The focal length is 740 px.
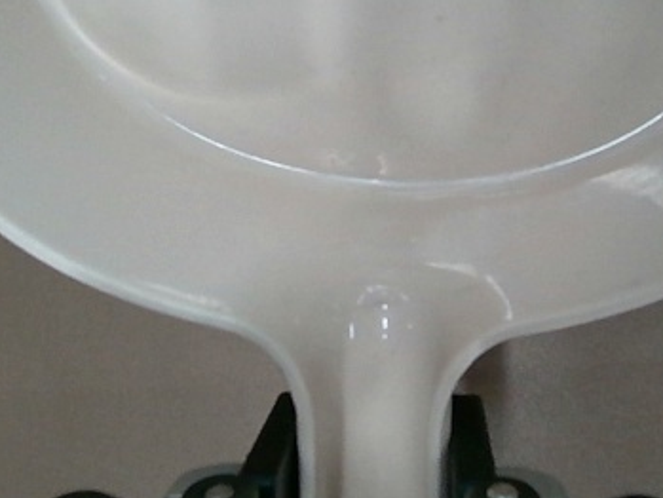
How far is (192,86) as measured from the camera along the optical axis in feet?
0.61

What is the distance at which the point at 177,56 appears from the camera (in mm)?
186

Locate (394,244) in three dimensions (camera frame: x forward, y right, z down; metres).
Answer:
(0.168, 0.014, -0.001)

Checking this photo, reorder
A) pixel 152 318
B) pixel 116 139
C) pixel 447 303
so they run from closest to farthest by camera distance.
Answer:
pixel 447 303
pixel 116 139
pixel 152 318

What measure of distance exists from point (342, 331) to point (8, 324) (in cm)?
13.1

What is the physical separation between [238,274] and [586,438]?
0.12 metres

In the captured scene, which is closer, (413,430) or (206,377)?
(413,430)

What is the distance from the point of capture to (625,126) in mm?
168

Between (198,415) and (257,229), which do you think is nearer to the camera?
(257,229)

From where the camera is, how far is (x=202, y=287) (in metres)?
0.15

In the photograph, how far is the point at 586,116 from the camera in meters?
0.17

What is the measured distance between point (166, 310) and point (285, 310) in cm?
2.3

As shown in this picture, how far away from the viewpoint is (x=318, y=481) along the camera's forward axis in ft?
0.45

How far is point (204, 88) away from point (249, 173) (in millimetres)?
25

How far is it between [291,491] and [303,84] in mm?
95

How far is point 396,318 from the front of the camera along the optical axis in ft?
0.50

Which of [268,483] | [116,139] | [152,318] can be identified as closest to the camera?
[268,483]

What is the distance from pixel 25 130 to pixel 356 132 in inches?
2.90

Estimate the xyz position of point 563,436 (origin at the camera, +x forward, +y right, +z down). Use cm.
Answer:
(21.2, 6.7, 5.4)

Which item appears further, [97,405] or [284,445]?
[97,405]

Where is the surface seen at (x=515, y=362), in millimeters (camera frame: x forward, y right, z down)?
(207, 52, 32)

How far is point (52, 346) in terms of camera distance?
237 millimetres

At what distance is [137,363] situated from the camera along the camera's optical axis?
23.3 centimetres
